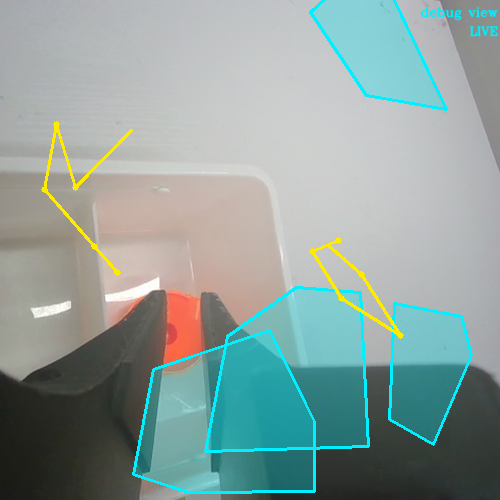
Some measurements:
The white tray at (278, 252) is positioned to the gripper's right.
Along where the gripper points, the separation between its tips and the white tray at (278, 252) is 0.05 m.
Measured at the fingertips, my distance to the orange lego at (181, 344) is 0.09 m.
